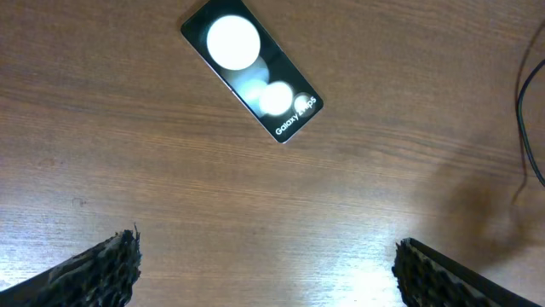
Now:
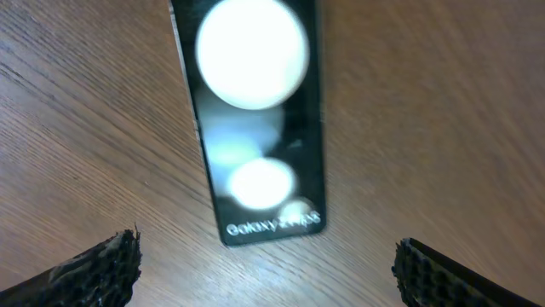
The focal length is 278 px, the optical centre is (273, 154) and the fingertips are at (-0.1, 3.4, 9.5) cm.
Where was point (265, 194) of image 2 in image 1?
[281, 102]
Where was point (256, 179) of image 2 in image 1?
[272, 97]
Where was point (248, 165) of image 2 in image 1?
[264, 93]
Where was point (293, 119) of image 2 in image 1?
[268, 58]
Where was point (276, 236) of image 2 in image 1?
[302, 123]
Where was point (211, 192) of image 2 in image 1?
[256, 117]
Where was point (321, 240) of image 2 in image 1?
[327, 113]
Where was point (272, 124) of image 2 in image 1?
[261, 67]
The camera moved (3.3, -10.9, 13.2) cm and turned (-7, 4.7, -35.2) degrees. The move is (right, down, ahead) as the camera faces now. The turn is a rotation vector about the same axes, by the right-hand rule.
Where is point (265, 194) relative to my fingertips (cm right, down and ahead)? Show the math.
Same point in image 1: (281, 102)
Lens distortion: small
With the camera's turn undone = (281, 102) rotated by (7, -4.7, 35.2) degrees = (299, 76)
Shift in y = 76 - 194 = -118 px
Pixels from centre = 76 - 154 = -78 px
Depth = (focal length · move down - pixels from centre · move ahead) / shift = (278 · (-10.9) - (-78) · 13.2) / (-118) = (-3030.2 - (-1029.6)) / (-118) = -2000.6 / (-118) = 17.0 cm
Right of the camera = (x - centre x) · depth / focal length = (265 - 273) · 17.0 / 278 = -0.5 cm
Down from the camera = (y - centre y) · depth / focal length = (194 - 154) · 17.0 / 278 = 2.4 cm
Offset = (right, down, depth) - fingertips = (-0.5, 2.4, 17.0) - (-0.1, 3.4, 9.5) = (-0.4, -1.0, 7.5) cm
Would closing now pinch that exact spot? no
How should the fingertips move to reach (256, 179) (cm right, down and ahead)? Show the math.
Same point in image 1: (272, 97)
Lens distortion: small
With the camera's turn undone = (272, 97) rotated by (7, -4.7, 35.2) degrees = (295, 66)
Shift in y = 66 - 179 = -113 px
Pixels from centre = 66 - 154 = -88 px
Depth = (focal length · move down - pixels from centre · move ahead) / shift = (278 · (-10.9) - (-88) · 13.2) / (-113) = (-3030.2 - (-1161.6)) / (-113) = -1868.6 / (-113) = 16.5 cm
Right of the camera = (x - centre x) · depth / focal length = (256 - 273) · 16.5 / 278 = -1.0 cm
Down from the camera = (y - centre y) · depth / focal length = (179 - 154) · 16.5 / 278 = 1.5 cm
Offset = (right, down, depth) - fingertips = (-1.0, 1.5, 16.5) - (-0.1, 3.4, 9.5) = (-0.9, -1.9, 7.0) cm
Would closing now pinch that exact spot? no
